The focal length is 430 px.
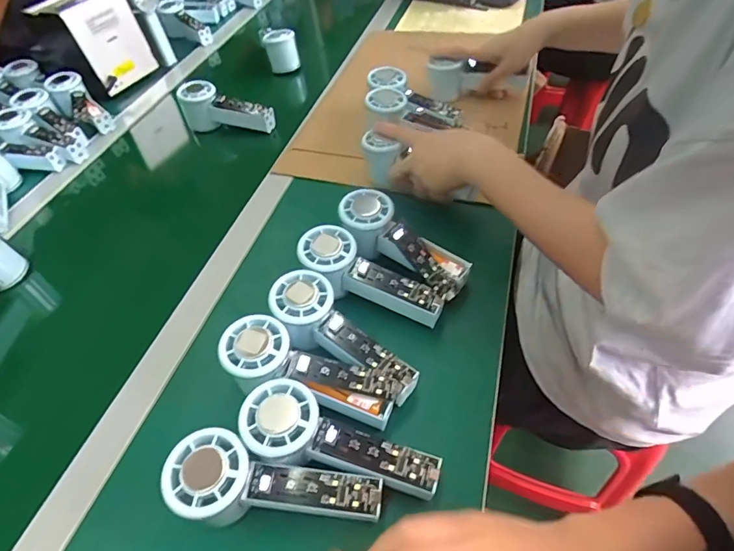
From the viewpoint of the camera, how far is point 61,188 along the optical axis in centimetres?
65.2

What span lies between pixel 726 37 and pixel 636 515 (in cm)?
31.9

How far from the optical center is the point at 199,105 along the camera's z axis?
651mm

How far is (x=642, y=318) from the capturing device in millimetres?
327

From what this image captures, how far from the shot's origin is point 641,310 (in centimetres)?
32.7

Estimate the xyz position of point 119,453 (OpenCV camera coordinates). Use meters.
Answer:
(-0.253, 0.182, 0.443)

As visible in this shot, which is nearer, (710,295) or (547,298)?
(710,295)

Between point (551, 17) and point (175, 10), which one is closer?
point (551, 17)

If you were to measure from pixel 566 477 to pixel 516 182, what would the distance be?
0.842 m

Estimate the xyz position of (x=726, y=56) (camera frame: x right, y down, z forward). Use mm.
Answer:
(224, -136, 269)

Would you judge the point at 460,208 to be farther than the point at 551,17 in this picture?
No

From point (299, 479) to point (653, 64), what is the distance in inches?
17.01

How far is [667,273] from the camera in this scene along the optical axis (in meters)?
0.298

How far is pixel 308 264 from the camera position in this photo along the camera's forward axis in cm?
41.7

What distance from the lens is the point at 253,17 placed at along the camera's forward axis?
3.264ft

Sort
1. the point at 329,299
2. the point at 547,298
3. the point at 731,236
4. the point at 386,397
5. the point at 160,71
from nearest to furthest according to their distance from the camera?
the point at 731,236 → the point at 386,397 → the point at 329,299 → the point at 547,298 → the point at 160,71

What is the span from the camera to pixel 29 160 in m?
0.634

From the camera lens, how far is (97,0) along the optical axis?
2.307 ft

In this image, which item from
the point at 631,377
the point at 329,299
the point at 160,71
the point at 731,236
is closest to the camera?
the point at 731,236

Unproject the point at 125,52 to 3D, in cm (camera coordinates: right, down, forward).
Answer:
(-42.9, -39.7, 77.0)

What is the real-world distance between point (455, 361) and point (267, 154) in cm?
45.5

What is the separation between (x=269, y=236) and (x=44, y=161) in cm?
38.7

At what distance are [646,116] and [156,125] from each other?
840mm
